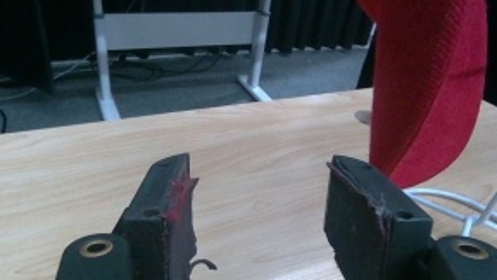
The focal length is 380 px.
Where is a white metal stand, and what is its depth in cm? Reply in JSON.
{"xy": [125, 31], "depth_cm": 154.2}
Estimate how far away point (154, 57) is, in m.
2.130
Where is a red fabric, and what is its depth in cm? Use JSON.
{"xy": [423, 2], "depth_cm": 10.7}
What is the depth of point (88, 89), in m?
1.794
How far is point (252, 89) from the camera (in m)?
1.871
